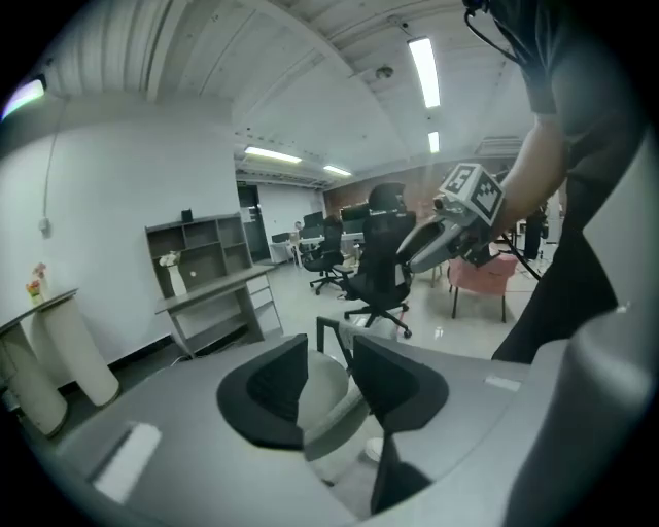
Prompt: Guess how far the surface at 187,259 is from the lens. I need it in centimeters.
Response: 117 centimeters.

Prompt: Depth check: which is nearer the camera, the surface at 467,207 or the surface at 451,266?
Response: The surface at 467,207.

Prompt: How far back from the surface at 455,215 is the surface at 234,267 along the optical axis? I need it in centimeters.
Response: 134 centimeters.

Prompt: What's the distance to the surface at 214,203 from the camera position? I need it in centimeters.
Response: 137 centimeters.

Prompt: Please estimate how far the surface at 451,266 lies from the surface at 467,207. I need it in centimeters.
Response: 154 centimeters.

Prompt: Please report the distance between the lens and the surface at 216,230. I need it in centimeters.
Response: 130 centimeters.

Prompt: Find the distance between the surface at 214,203 and the surface at 234,267. I need it in centimeters.
Response: 72 centimeters.

